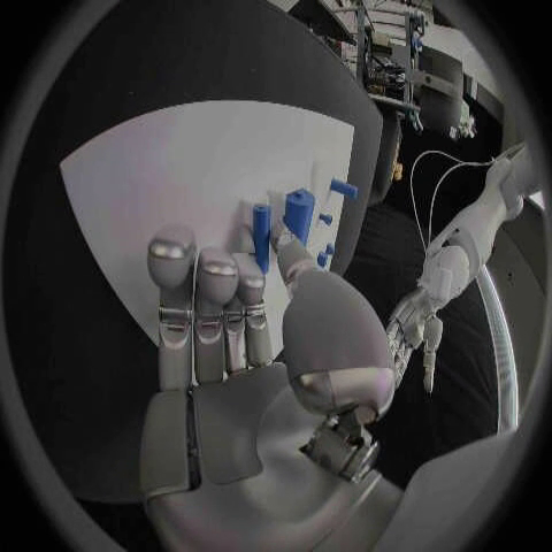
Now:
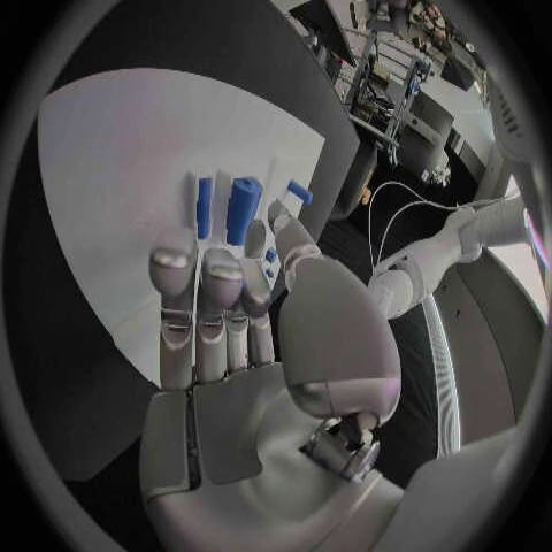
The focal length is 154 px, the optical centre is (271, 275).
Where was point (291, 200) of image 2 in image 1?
[334, 199]
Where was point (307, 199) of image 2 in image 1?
[353, 193]
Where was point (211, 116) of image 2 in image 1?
[250, 137]
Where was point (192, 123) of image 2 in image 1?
[234, 148]
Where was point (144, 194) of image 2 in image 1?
[198, 231]
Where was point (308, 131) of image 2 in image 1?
[337, 124]
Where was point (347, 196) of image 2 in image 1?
[381, 176]
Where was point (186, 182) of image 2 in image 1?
[240, 210]
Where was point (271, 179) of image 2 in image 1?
[315, 184]
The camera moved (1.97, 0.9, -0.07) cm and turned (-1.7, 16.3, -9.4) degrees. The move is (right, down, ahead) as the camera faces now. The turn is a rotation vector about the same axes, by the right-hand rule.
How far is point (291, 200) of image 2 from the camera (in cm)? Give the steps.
Match in image 1: (334, 199)
Lens distortion: too large to triangulate
Depth by eye ≈ 28.5 cm
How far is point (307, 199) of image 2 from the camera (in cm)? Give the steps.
Match in image 1: (353, 193)
Lens distortion: too large to triangulate
Depth by eye ≈ 22.1 cm
